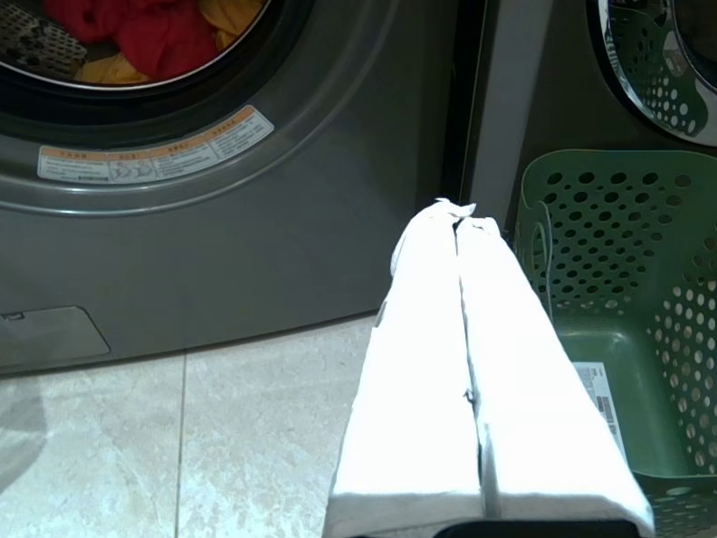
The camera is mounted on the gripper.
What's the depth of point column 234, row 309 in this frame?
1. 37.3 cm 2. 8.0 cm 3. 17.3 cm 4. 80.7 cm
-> 4
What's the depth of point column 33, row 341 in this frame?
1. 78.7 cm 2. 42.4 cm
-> 1
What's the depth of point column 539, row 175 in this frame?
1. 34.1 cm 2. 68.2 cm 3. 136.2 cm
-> 2
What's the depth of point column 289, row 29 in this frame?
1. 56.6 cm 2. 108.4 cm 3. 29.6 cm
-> 1
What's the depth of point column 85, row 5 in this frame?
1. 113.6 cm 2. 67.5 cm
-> 2
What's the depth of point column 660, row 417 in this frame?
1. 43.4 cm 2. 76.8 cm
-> 2
